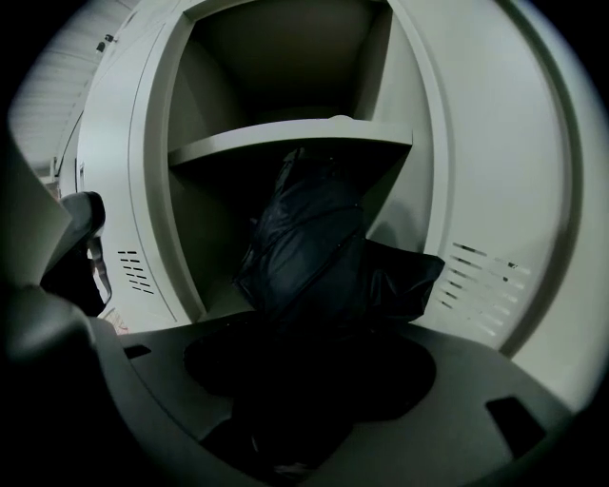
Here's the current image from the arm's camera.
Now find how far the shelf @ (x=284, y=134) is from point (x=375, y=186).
7.4 in
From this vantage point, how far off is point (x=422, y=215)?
4.9 in
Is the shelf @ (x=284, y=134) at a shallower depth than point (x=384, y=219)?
Yes
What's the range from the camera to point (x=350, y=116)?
11.7 in
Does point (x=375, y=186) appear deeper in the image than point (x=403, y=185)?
Yes
